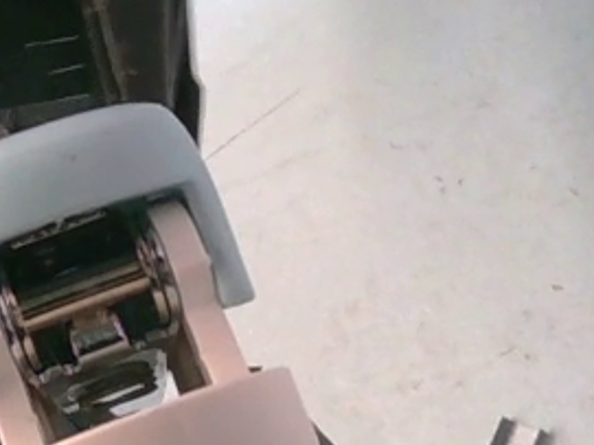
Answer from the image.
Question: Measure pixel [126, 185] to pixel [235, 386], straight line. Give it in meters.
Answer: approximately 0.019m

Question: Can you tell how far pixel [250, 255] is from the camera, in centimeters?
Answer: approximately 39.2cm

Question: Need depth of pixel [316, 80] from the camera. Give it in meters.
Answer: approximately 0.421m

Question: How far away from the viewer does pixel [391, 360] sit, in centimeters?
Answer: approximately 33.9cm

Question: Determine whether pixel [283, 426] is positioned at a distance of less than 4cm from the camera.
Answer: no

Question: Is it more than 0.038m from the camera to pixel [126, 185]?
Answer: yes

